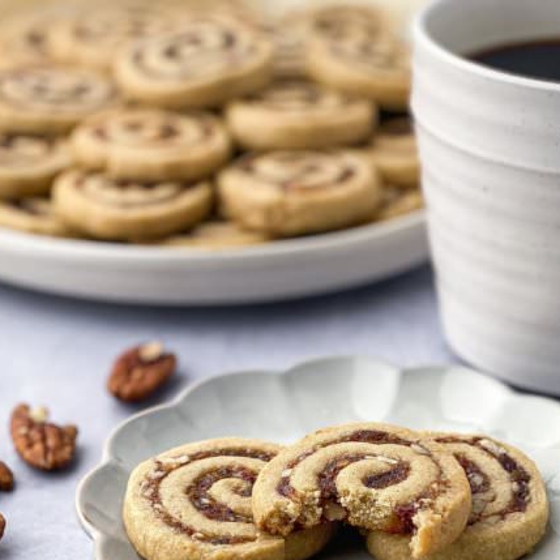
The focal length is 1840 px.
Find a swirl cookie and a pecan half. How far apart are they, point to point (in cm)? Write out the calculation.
Swirl cookie: pixel (367, 484), depth ≈ 46.1 cm
Pecan half: pixel (141, 372), depth ≈ 57.5 cm
Gap across the image ≈ 7.5 cm
Depth gap = 57.5 - 46.1 = 11.4 cm
Total distance = √(gap across the image² + depth gap²) = √(7.5² + 11.4²) = 13.6 cm
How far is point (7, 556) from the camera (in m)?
0.49
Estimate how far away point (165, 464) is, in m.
0.49
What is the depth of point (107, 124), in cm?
65.5
